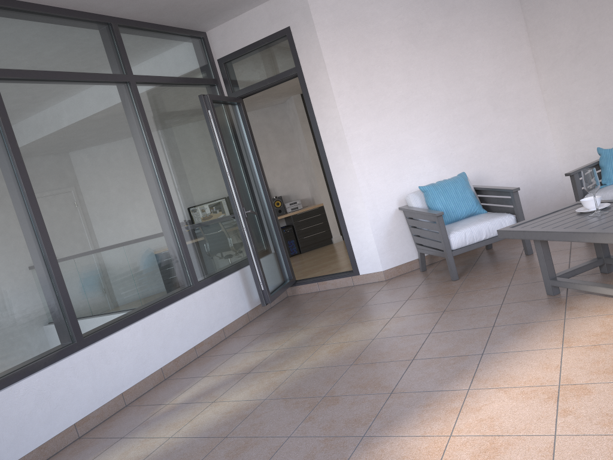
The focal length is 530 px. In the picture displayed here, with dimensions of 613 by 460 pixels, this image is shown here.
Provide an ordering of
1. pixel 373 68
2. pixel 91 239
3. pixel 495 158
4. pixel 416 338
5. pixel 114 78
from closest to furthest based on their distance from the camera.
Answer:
pixel 416 338, pixel 91 239, pixel 114 78, pixel 373 68, pixel 495 158

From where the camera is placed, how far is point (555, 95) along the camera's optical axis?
5.49 m

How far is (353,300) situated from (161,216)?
1833mm

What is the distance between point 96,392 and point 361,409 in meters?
1.91

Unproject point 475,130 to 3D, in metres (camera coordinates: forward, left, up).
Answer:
(5.44, -1.73, 1.01)

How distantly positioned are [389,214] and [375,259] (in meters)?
0.46

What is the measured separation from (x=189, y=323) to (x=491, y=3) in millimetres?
4363

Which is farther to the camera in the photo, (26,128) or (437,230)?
(437,230)

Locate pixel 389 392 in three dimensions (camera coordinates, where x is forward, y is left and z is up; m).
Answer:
(2.75, -0.43, -0.84)

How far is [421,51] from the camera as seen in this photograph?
17.2 ft

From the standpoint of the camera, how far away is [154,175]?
4486mm

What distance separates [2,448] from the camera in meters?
2.97

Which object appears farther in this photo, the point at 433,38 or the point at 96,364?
the point at 433,38

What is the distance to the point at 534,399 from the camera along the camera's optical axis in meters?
2.28

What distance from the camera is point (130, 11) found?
4408 mm

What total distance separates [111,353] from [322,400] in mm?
1660

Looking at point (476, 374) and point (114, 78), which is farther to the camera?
point (114, 78)

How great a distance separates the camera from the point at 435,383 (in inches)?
106

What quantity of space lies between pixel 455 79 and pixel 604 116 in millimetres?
1427

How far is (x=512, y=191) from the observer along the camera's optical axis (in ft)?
14.8

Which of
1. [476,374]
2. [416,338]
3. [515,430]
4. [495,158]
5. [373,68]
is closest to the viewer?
[515,430]

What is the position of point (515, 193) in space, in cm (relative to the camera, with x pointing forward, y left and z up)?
(454, -179, 31)

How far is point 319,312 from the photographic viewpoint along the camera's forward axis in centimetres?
472
